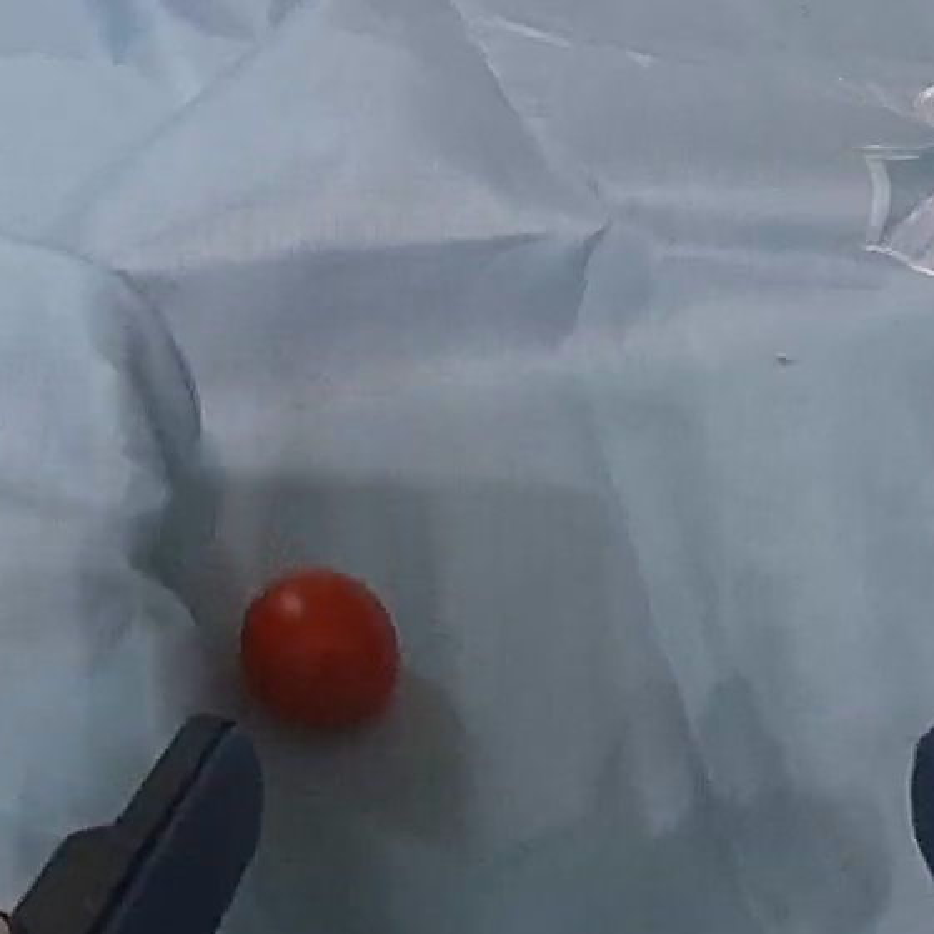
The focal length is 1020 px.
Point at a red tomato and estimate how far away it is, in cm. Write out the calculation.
Location: (317, 640)
Endpoints: (319, 568), (319, 730)
Apparent size = 730 - 568 = 162 px
True size ~ 2.7 cm
Distance = focal length * true size / apparent size = 1020 * 2.7 / 162 = 17.0 cm
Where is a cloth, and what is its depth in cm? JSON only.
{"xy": [225, 114], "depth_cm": 22.2}
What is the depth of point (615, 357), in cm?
23.8
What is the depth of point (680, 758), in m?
0.187
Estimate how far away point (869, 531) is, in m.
0.230
